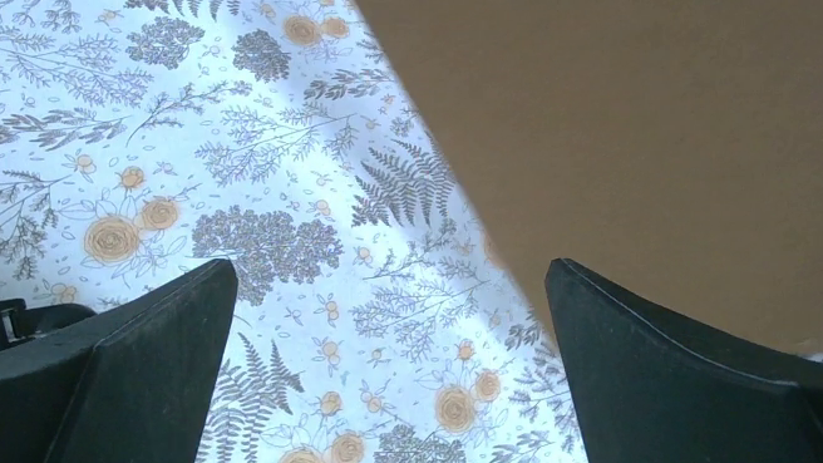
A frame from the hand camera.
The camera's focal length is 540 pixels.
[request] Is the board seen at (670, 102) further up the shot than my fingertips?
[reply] Yes.
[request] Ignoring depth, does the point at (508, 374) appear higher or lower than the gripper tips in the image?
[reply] The point at (508, 374) is lower in the image.
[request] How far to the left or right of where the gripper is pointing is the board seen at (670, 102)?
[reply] Lining my fingers up with the board seen at (670, 102) takes a sideways move of 16 centimetres to the right.
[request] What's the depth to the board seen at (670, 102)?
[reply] The camera's distance to the board seen at (670, 102) comes out to 31 centimetres.
